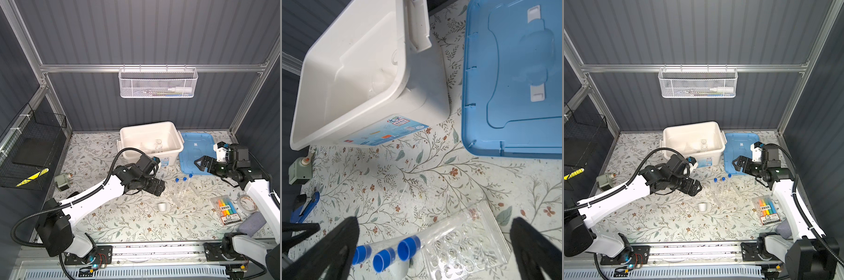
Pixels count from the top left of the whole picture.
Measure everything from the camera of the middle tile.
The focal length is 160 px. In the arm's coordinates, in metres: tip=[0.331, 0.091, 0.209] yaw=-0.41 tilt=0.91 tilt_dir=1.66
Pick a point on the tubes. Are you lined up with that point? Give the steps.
Tubes: pixel (384, 260)
Where the gripper would land, going straight down: (496, 200)
Gap right in the image ≈ -0.080 m
Gap up in the image ≈ -0.042 m
Image right, in the arm's axes = (cos(yaw), sin(yaw)) = (cos(-0.41), sin(-0.41)) = (0.917, -0.399)
Image up, in the arm's axes = (-sin(yaw), cos(yaw)) = (0.399, 0.917)
Move = gap right × image right + gap up × image up = -0.080 × (0.917, -0.399) + (-0.042) × (0.399, 0.917) = (-0.090, -0.007) m
Target = tip + move = (0.331, 0.091) + (-0.090, -0.007) = (0.241, 0.084) m
Distance to move = √((-0.090)² + (-0.007)²) = 0.090 m
Lined up (within 0.02 m)? 0.090 ≥ 0.02, so no
